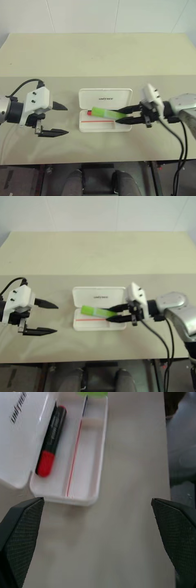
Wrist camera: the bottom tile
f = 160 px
Would you mind estimating how wide the red marker seen at (x=50, y=441) is?
Answer: Just about 0.8 in.
What depth does the camera see the red marker seen at (x=50, y=441) at?
Answer: 8.9 in, roughly.
